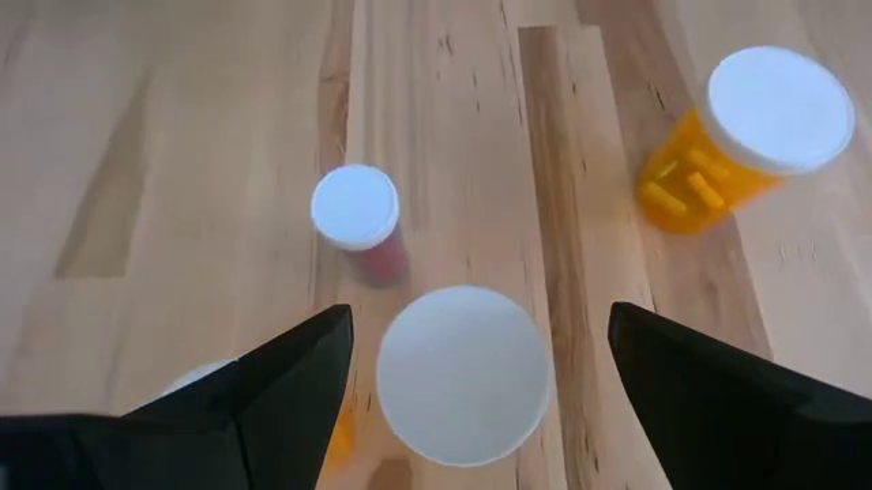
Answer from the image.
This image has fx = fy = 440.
Compute the depth of the small medicine bottle at [765, 129] in camera coordinates. No need to be exact. Tell me briefly. Answer: Somewhere near 0.14 meters.
How far must the arm move sideways so the gripper is aligned with the small medicine bottle at [765, 129]? No need to be exact. Tell me briefly. Answer: 0.09 meters to the right.
